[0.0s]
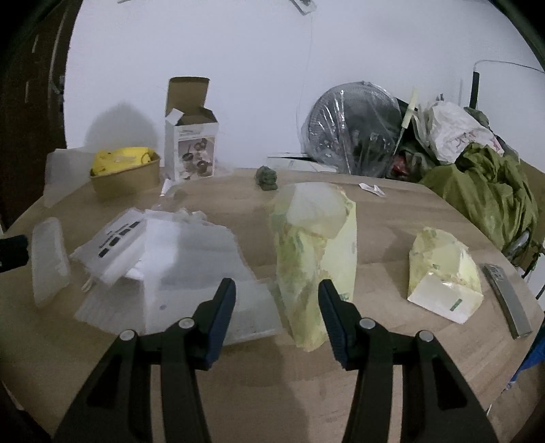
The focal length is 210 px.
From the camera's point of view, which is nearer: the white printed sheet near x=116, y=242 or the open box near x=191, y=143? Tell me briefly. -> Looks like the white printed sheet.
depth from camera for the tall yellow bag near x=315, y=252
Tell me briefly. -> Depth: 12.8 cm.
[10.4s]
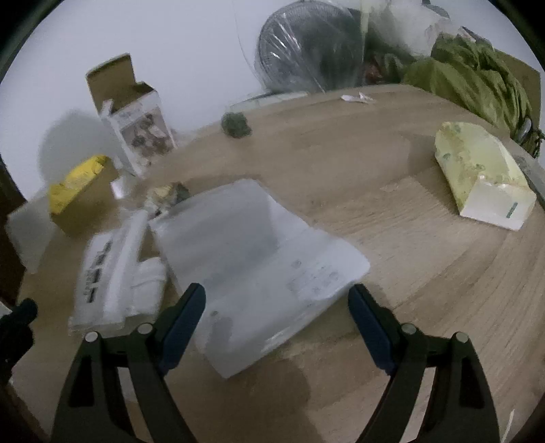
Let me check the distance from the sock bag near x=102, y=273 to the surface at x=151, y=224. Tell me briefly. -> roughly 7.8 cm
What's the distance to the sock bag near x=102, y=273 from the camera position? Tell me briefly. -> About 14.0 cm from the camera.
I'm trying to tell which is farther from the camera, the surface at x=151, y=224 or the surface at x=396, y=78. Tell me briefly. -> It's the surface at x=396, y=78.
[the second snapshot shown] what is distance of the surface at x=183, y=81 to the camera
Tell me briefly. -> About 51.0 cm from the camera.
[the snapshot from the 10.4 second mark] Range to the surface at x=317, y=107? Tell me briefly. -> That's 37.9 cm.
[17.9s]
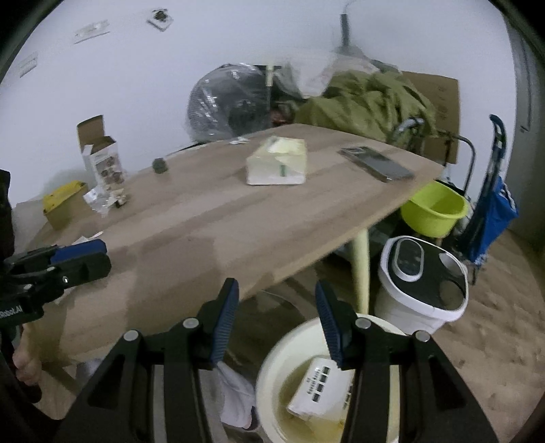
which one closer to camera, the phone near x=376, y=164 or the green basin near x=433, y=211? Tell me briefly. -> Closer: the phone
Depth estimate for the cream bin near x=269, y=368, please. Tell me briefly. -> The depth is 23.4 cm.
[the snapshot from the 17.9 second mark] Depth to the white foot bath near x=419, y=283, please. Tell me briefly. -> It's roughly 59.4 cm from the lens.
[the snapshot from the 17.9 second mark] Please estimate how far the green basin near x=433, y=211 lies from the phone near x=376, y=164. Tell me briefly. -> Estimated: 64.0 cm.
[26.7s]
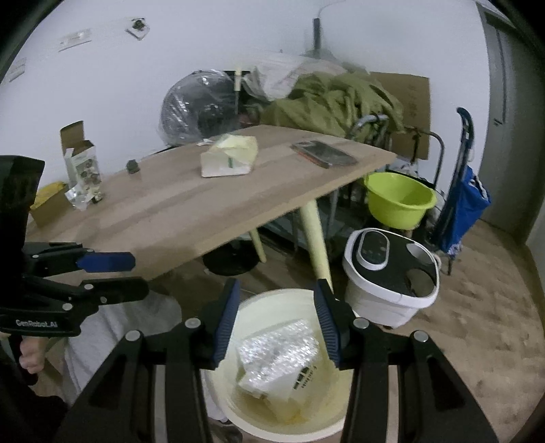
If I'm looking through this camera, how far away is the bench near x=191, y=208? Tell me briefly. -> I'd say 29.8 cm.
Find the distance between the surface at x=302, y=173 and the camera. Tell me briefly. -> Approximately 36.1 cm.
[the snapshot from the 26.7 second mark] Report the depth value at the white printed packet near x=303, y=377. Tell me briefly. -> 30.0 cm.
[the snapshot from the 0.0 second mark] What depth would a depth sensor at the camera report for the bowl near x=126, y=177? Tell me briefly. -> 32.5 cm.
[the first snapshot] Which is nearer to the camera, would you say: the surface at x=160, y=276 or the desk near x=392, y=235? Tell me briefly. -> It looks like the surface at x=160, y=276 is nearer.
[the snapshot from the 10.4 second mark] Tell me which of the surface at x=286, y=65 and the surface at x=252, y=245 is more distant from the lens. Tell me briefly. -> The surface at x=286, y=65 lies farther out.
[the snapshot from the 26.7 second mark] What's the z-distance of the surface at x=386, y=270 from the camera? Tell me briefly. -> It's roughly 67.8 cm from the lens.
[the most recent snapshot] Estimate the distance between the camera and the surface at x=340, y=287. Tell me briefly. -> About 100.7 cm.
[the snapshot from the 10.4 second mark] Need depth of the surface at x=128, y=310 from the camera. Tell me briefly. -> I'd say 12.6 cm.
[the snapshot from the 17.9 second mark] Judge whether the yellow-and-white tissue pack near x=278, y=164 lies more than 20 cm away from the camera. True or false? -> True.
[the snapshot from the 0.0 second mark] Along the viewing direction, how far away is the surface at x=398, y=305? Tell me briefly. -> 20.3 cm.
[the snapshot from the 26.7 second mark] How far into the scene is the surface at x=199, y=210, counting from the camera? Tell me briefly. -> About 29.1 cm from the camera.
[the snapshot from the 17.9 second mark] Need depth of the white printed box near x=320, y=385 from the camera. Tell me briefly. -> 28.6 cm or so.
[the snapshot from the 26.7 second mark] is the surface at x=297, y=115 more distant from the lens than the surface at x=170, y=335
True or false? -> True.
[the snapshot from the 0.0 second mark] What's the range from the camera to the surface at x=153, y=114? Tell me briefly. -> Its depth is about 52.2 cm.
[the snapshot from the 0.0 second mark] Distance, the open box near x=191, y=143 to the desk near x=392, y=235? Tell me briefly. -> Somewhere around 42.4 cm.
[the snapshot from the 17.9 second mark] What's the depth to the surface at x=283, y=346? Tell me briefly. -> It's roughly 26.4 cm from the lens.
